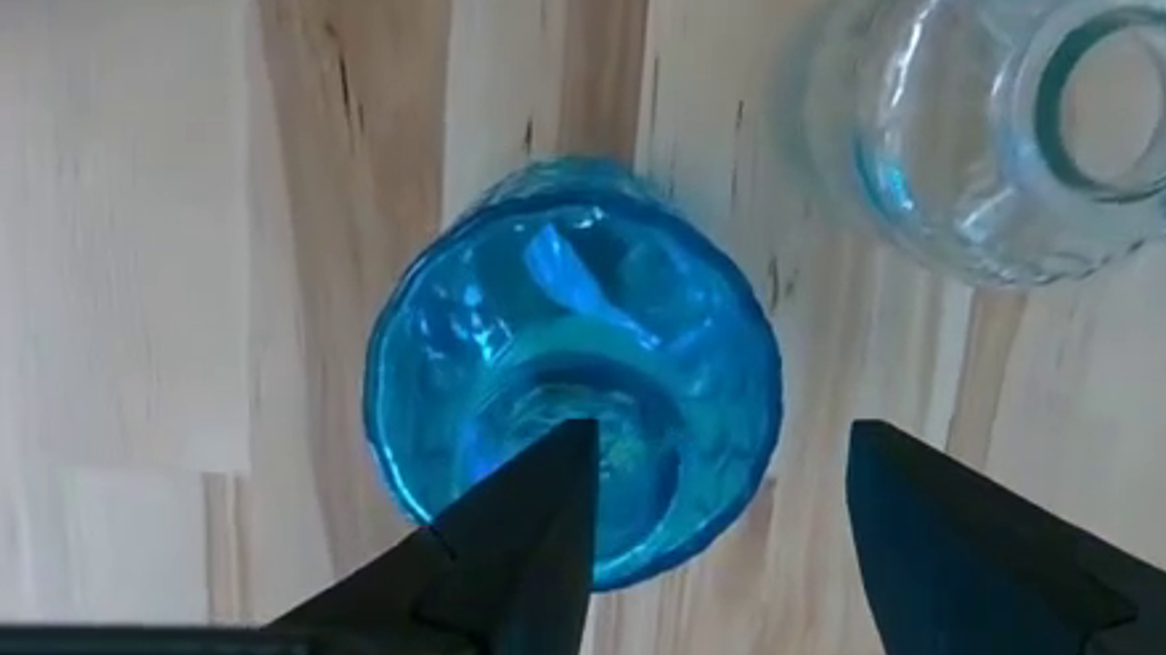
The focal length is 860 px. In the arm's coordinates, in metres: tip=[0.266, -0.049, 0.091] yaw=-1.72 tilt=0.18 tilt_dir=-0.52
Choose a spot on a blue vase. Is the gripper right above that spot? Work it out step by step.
Blue vase: at (573, 311)
Where the gripper would land: (719, 419)
Offset right in the picture ≈ -0.021 m
Offset up in the picture ≈ 0.016 m
Picture right, in the arm's axes = (cos(yaw), sin(yaw)) = (cos(-1.72), sin(-1.72)) = (-0.149, -0.989)
Picture up, in the arm's axes = (-sin(yaw), cos(yaw)) = (0.989, -0.149)
Move = offset right × picture right + offset up × picture up = -0.021 × (-0.149, -0.989) + 0.016 × (0.989, -0.149) = (0.019, 0.018) m
New position = tip + move = (0.266, -0.049) + (0.019, 0.018) = (0.285, -0.031) m
Distance to move = √(0.019² + 0.018²) = 0.026 m
Lined up (within 0.02 m)? 0.026 ≥ 0.02, so no
